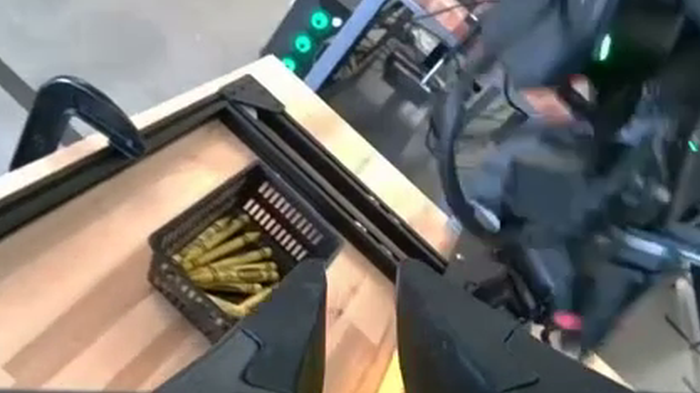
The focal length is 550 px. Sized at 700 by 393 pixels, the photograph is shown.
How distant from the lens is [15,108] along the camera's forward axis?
4.825ft

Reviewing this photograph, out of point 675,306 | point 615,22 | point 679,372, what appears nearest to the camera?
point 615,22

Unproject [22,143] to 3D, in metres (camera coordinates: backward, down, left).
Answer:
(-0.471, -0.048, 0.296)

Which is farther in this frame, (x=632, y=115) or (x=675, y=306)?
(x=675, y=306)

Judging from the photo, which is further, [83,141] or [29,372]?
[83,141]

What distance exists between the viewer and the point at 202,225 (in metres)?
0.453

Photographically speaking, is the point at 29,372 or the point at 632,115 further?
the point at 29,372

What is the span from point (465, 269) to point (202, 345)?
32.7cm

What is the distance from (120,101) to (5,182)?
146.9 cm

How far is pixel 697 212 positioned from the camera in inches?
18.62

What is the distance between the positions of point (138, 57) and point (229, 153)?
157.8 cm

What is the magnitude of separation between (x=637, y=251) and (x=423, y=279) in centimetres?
24.8

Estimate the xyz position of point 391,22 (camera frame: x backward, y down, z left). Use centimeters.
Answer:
(-265.3, -84.5, -20.0)

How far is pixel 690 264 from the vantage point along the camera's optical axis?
0.281 metres

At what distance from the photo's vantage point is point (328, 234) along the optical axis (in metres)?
0.501

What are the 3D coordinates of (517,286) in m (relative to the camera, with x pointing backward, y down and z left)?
(-0.566, 0.092, -0.170)

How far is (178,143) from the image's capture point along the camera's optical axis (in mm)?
525

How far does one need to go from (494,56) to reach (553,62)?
0.031m

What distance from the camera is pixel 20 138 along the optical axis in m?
0.469

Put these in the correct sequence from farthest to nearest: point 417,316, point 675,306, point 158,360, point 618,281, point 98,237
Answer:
point 675,306 → point 98,237 → point 158,360 → point 618,281 → point 417,316

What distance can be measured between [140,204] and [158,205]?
17 mm

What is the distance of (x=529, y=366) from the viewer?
6.5cm

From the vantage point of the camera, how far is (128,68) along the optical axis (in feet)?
6.102
